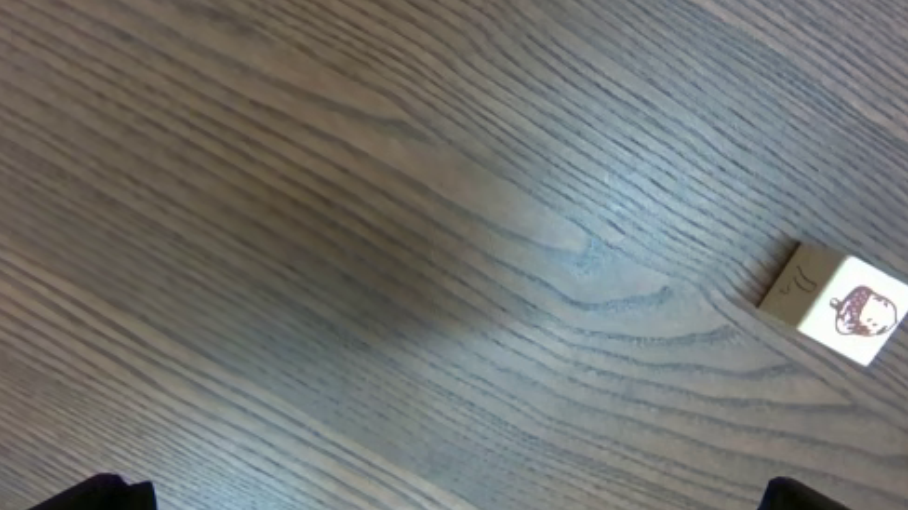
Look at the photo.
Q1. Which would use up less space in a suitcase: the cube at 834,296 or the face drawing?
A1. The face drawing.

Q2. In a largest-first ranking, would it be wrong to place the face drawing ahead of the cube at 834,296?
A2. Yes.

